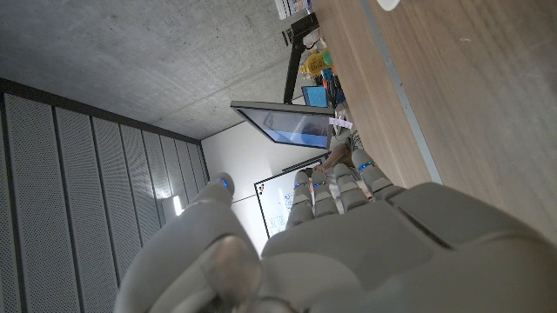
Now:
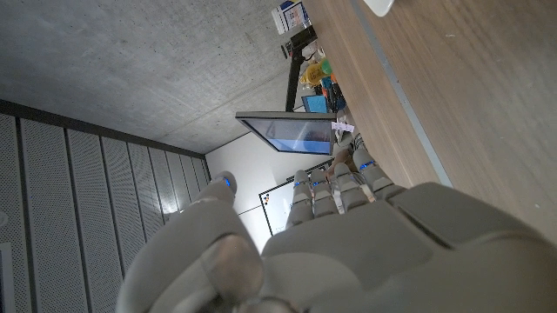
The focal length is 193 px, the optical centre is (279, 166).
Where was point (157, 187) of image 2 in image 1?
[151, 172]
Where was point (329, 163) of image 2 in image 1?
[325, 157]
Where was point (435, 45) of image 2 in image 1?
[446, 49]
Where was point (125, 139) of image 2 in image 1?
[118, 121]
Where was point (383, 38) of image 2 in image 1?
[388, 35]
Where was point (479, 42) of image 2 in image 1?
[500, 51]
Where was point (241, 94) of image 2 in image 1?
[239, 80]
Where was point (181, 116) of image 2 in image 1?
[176, 99]
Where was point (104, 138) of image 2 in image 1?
[95, 119]
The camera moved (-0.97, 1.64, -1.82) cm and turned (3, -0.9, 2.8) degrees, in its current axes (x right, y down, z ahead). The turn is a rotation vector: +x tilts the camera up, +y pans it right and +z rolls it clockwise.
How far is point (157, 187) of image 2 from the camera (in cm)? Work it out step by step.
Same point in image 1: (151, 172)
Lens distortion: small
Corrected for the turn = (151, 172) rotated by (-3, 0.9, -2.8) degrees = (156, 188)
Parallax in x = 156 - 157 = -1 px, too small to triangulate
Estimated depth ≈ 176.9 cm
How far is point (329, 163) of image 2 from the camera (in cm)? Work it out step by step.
Same point in image 1: (325, 157)
Lens distortion: small
Corrected for the turn = (325, 157) rotated by (-3, 0.9, -2.8) degrees = (328, 165)
Parallax in y = 165 - 163 = 2 px, too small to triangulate
Estimated depth ≈ 199.6 cm
